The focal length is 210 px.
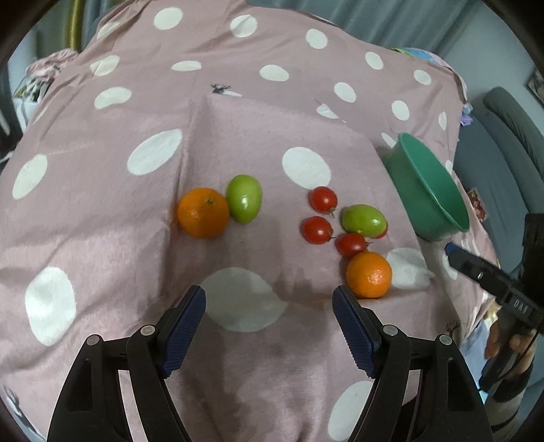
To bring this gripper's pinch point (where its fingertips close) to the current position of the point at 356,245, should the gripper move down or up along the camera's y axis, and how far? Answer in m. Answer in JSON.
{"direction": "up", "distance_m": 0.021}

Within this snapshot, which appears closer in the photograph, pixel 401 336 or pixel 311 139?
pixel 401 336

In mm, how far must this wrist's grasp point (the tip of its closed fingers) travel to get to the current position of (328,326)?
57

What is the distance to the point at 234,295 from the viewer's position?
0.507 ft

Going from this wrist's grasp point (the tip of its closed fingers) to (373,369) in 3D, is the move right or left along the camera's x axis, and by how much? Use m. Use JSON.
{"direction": "right", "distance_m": 0.039}

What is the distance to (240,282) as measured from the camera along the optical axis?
0.560ft

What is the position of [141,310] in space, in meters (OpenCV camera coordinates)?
(-0.086, 0.052, 0.114)

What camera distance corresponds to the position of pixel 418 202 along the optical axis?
0.239m

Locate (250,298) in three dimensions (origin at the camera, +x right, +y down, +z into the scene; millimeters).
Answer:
(-15, 51, 155)

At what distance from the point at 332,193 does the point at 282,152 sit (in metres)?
0.092

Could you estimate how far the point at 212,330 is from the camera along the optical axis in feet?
0.396

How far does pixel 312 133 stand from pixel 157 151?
0.221 metres

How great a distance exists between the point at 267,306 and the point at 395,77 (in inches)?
29.53

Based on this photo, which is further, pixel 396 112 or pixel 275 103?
pixel 396 112

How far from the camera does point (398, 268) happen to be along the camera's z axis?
0.213 m

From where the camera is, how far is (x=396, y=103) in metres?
0.473

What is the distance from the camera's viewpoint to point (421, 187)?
226 millimetres

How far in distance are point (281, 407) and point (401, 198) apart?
298mm

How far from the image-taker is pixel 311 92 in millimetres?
405

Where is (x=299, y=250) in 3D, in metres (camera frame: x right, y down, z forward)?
(0.029, 0.018, 0.206)

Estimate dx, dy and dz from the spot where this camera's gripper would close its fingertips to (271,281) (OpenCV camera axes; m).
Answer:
(0.002, 0.009, 0.050)

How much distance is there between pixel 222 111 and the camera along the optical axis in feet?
0.802

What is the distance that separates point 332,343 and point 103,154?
30.3 centimetres

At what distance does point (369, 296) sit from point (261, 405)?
0.429ft

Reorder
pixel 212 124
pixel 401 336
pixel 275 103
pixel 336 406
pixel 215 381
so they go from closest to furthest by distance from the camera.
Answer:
pixel 401 336 → pixel 215 381 → pixel 336 406 → pixel 212 124 → pixel 275 103

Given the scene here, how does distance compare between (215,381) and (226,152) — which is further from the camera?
(226,152)

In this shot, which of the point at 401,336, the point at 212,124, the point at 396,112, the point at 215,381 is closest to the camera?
the point at 401,336
